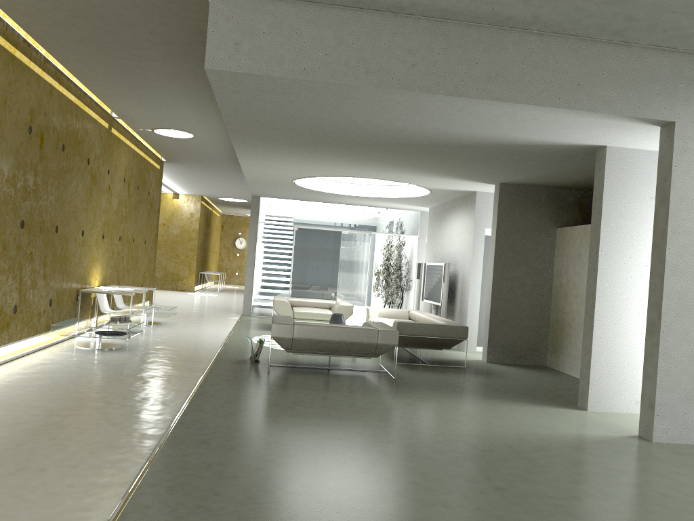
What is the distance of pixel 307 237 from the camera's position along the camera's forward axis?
13.7m

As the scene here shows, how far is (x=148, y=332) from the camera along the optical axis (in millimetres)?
9495

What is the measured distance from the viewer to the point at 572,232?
865 centimetres

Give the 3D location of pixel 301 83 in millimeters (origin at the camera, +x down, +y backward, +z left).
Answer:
(-1415, -4798, 365)

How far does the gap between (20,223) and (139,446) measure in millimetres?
3625

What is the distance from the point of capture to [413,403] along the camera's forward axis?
582 centimetres

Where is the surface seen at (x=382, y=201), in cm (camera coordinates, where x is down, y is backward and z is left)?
(-125, -1263, -75)

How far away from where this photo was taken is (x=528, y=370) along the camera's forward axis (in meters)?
8.58

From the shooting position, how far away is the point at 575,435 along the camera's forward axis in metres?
5.05

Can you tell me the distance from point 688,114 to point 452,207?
6.42 m

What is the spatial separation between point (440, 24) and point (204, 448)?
3669 millimetres

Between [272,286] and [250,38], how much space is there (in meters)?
9.32

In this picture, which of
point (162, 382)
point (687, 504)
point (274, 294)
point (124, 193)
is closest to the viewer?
point (687, 504)

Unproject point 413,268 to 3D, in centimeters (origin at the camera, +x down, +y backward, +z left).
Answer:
(20, -1430, -157)

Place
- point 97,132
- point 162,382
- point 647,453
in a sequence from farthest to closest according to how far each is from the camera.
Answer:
point 97,132
point 162,382
point 647,453

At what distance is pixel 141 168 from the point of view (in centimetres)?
1153

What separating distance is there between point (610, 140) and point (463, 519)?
423 centimetres

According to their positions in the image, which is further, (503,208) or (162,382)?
(503,208)

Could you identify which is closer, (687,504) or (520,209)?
(687,504)

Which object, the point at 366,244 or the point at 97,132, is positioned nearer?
the point at 97,132

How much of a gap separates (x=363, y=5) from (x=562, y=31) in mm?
1630

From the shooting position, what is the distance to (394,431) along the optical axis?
15.6ft

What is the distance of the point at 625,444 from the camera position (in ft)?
16.1
